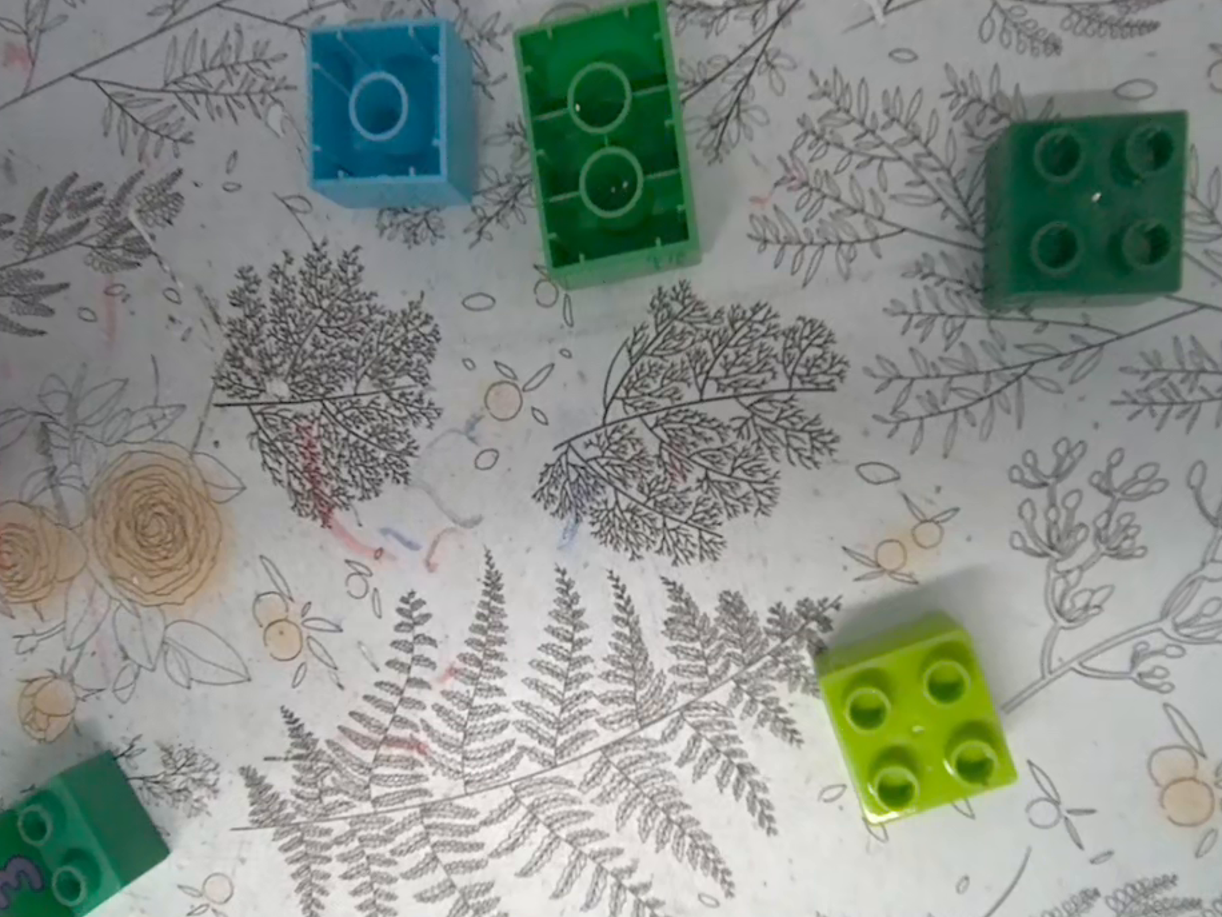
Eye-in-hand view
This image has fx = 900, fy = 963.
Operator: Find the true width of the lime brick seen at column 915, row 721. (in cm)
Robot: Roughly 3.1 centimetres.
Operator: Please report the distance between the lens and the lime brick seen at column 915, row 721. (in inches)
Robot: About 7.3 inches.
